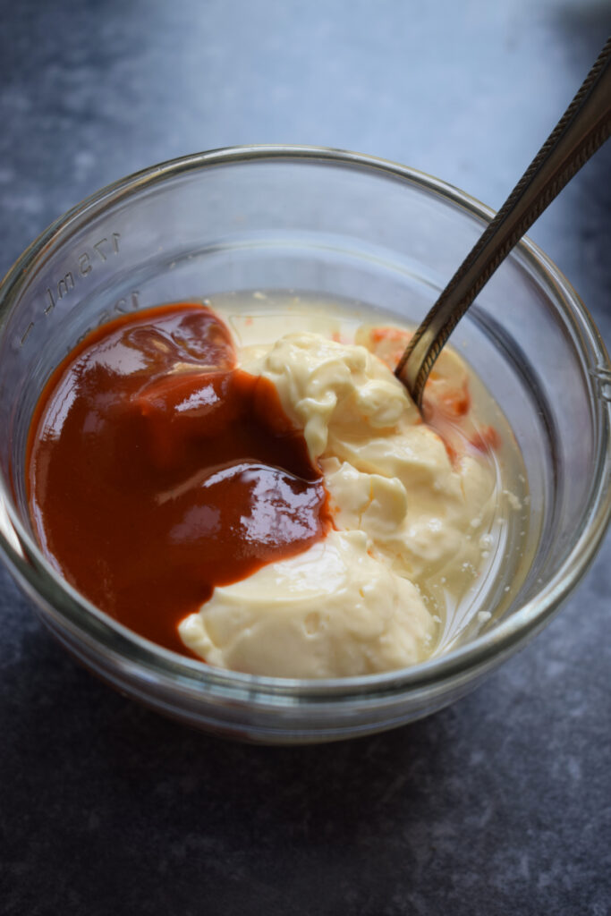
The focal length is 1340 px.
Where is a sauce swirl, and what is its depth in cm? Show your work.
Location: (166, 468)
Endpoints: (140, 314), (183, 652)
Apparent span = √((183 - 140)² + (652 - 314)²) = 341 px
True span ≈ 5.0 cm
Depth = focal length × true span / apparent span = 1340 × 5.0 / 341 = 19.6 cm
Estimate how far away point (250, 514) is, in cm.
19.4
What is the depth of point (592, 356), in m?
0.201
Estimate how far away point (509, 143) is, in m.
0.273
